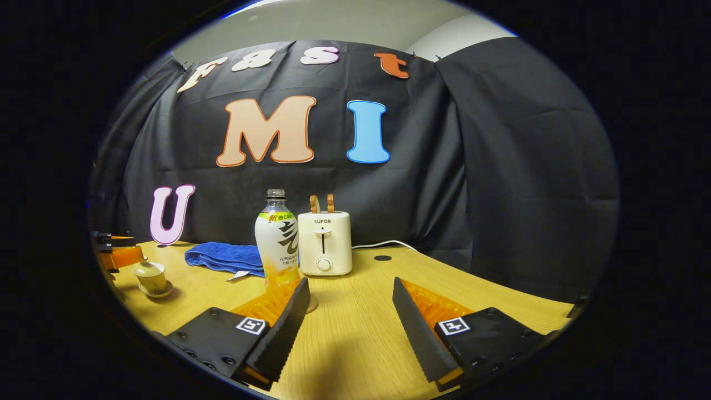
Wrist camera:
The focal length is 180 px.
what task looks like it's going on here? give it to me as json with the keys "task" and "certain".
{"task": "an open gripper is facing items on a table, maybe about to pick one up or handle it", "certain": false}
which of point <370, 208> and the bottle at <278, 241> does the camera see from farther away
point <370, 208>
what is distance of point <305, 92> to the camera
roughly 58.1 cm
is point <322, 235> nearer to camera compared to point <461, 189>
yes
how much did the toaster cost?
can't tell its price from the photo.
Depth to point <372, 170>, please.
roughly 65.5 cm
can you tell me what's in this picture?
it's a fisheye view of a wooden table with a drink bottle, a cream toaster, a blue towel and a small lidded cup on it, with gripper jaws in front and big colorful letters on a black curtain behind.
